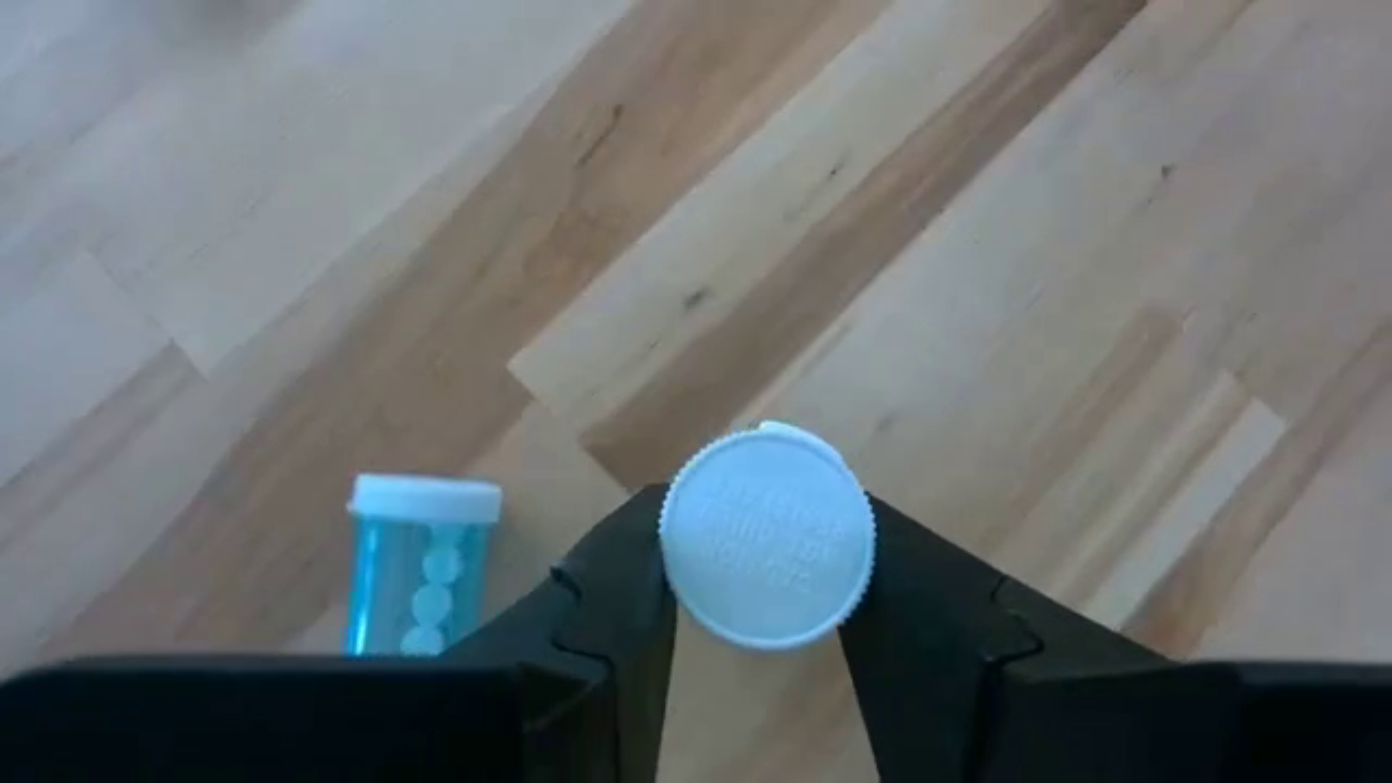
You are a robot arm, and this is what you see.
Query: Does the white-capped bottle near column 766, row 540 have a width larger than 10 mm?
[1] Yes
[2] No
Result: 1
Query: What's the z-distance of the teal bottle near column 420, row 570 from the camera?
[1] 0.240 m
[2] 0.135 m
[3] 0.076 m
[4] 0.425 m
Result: 2
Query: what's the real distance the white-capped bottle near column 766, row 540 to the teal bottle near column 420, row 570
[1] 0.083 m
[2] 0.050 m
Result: 1
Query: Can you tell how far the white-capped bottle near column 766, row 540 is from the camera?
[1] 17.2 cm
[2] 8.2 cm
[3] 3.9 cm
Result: 2
